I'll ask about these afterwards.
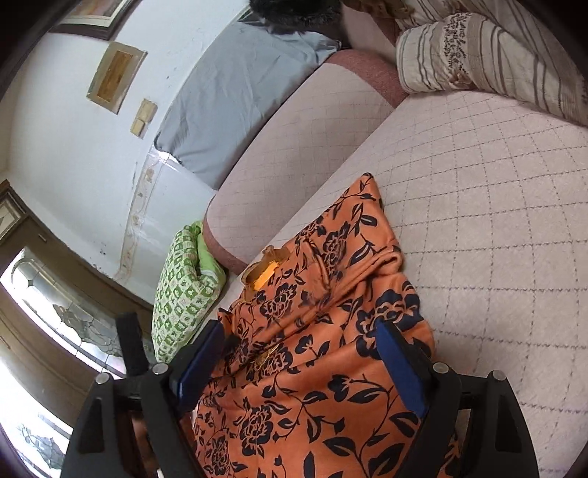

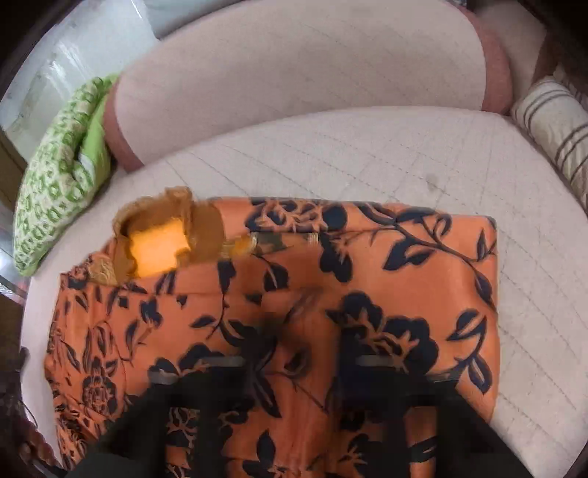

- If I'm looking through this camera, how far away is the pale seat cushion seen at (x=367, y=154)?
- 22.3 cm.
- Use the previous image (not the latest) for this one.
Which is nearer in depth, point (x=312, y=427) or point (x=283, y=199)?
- Point (x=312, y=427).
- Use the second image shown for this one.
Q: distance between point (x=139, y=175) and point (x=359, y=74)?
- 41.3 cm.
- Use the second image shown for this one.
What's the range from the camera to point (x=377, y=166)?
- 21.1 cm.
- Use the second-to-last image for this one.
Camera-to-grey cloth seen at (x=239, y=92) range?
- 52.1 cm.
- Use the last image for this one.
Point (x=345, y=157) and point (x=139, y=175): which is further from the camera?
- Point (x=139, y=175).
